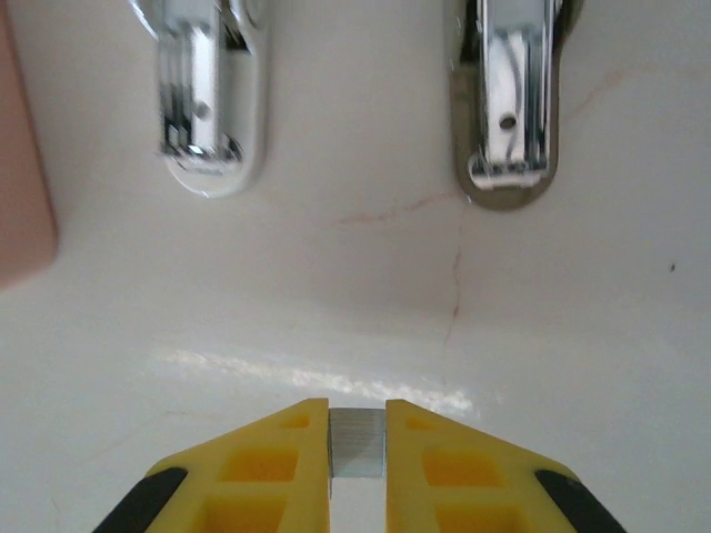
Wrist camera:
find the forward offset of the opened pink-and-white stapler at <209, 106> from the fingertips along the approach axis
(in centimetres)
4.6 centimetres

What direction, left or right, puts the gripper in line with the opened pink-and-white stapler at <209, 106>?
left

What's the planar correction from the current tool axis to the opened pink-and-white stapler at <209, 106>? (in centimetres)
3.8 centimetres to the left; 5.9 centimetres up

